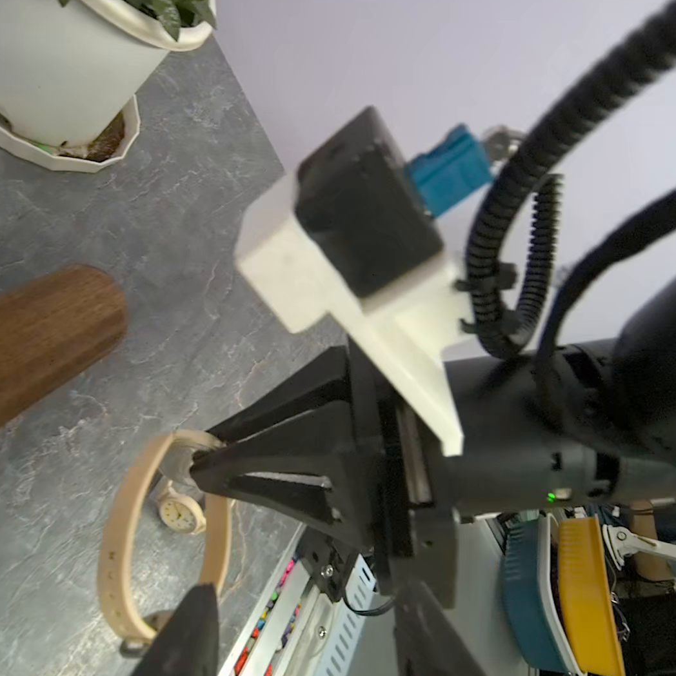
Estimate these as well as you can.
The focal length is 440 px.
the beige watch at pixel (119,555) L-R distance from jaws ... Left: 6.0 centimeters
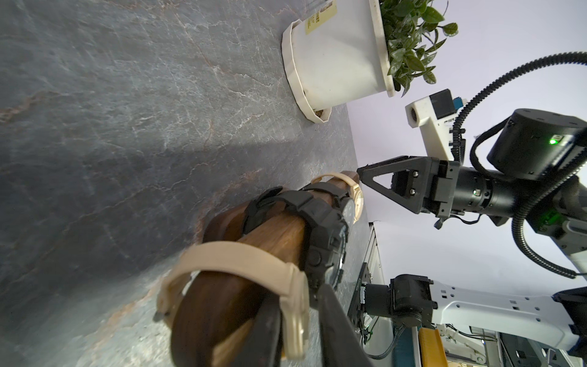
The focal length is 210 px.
the beige-strapped watch at pixel (239,259) L-R distance from jaws ... Left: 2.2 centimeters
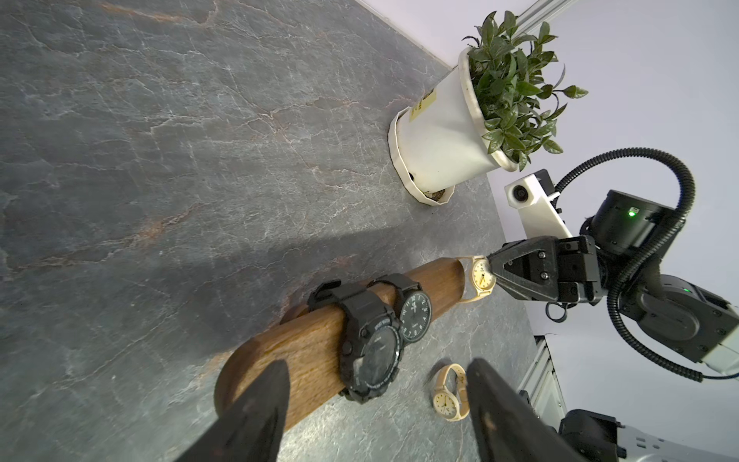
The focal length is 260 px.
the beige watch at pixel (481,276) L-R distance from jaws ... Right: 11.3 centimeters
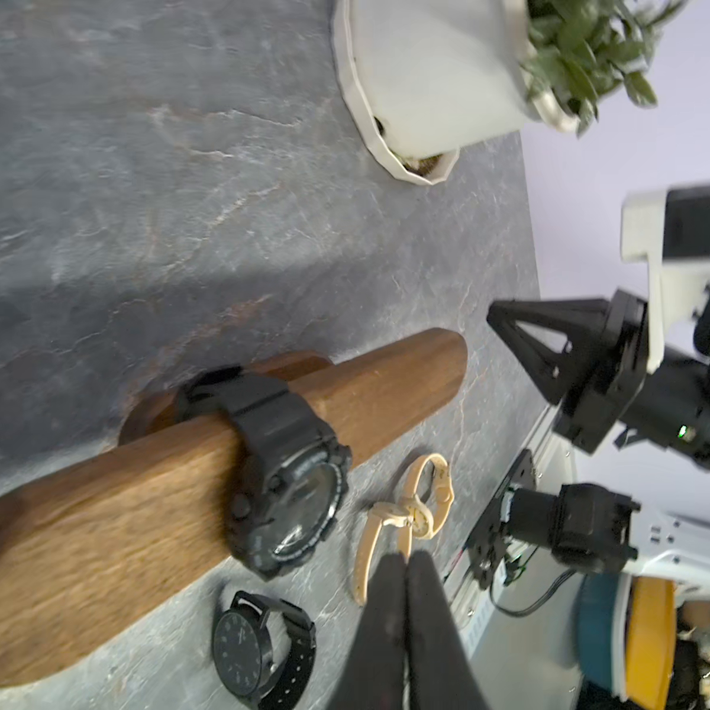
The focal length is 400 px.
the plant pot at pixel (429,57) L-R distance from jaws ... Right: 2.2 centimeters
